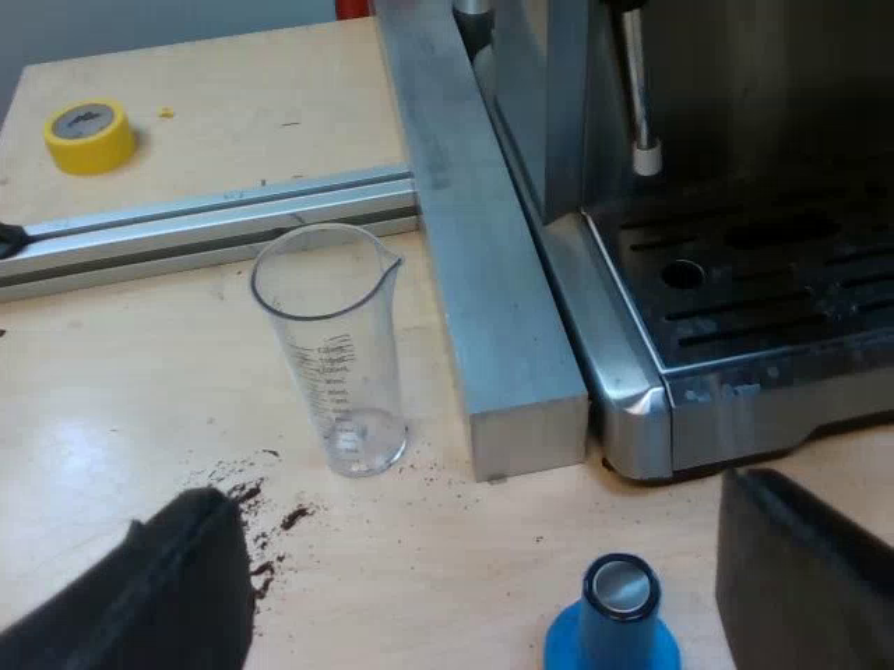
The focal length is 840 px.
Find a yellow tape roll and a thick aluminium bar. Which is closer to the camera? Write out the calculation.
Yellow tape roll: pixel (90, 136), depth ≈ 55.3 cm
Thick aluminium bar: pixel (489, 265), depth ≈ 40.8 cm
Comparison: 40.8 < 55.3
Closer: thick aluminium bar
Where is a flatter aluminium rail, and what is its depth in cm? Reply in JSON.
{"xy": [210, 224], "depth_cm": 48.2}
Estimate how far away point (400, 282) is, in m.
0.478
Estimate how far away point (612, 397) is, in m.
0.348
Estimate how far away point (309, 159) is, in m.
0.558
